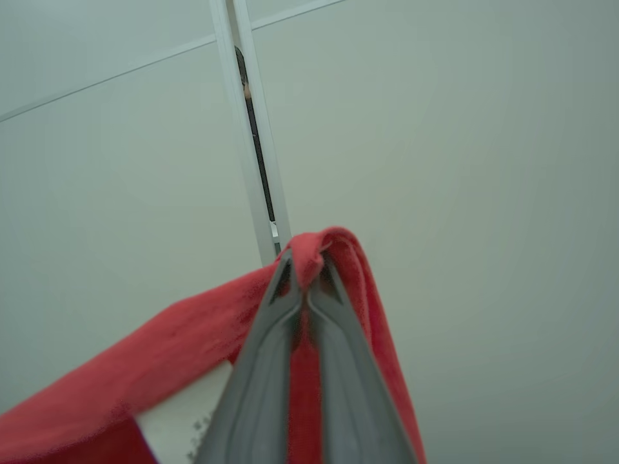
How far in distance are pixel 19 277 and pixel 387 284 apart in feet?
3.21

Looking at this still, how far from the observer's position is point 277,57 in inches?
27.70

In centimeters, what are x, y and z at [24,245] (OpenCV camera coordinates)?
(-77.9, 3.6, 80.4)

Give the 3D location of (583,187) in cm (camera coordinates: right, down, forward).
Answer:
(53.2, -8.7, 62.5)

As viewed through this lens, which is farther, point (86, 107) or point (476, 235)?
point (86, 107)

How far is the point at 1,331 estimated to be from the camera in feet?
2.73

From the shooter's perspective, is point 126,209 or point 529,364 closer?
point 529,364

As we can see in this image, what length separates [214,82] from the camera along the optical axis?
0.72 metres

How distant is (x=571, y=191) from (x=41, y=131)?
4.067ft

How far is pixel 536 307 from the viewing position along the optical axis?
25.69 inches

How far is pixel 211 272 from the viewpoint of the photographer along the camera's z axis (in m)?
0.75

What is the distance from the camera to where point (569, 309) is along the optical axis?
643 millimetres

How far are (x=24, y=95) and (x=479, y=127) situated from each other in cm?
111.7

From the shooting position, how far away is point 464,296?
0.67 m

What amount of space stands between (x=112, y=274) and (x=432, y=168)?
2.645 feet

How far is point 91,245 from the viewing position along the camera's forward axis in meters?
0.78
